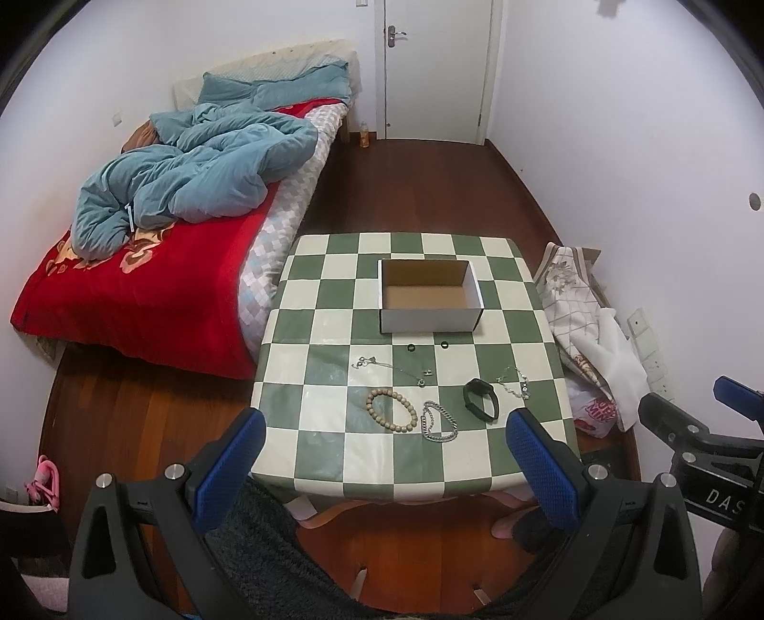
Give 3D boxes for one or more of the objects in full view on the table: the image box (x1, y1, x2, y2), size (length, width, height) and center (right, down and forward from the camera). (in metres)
black fitness band: [463, 378, 499, 423]; [0.065, 0.062, 0.032]; [0.164, 0.150, 0.446] m
white cardboard box: [378, 259, 484, 333]; [0.191, 0.140, 0.073]; [0.092, -0.028, 0.555] m

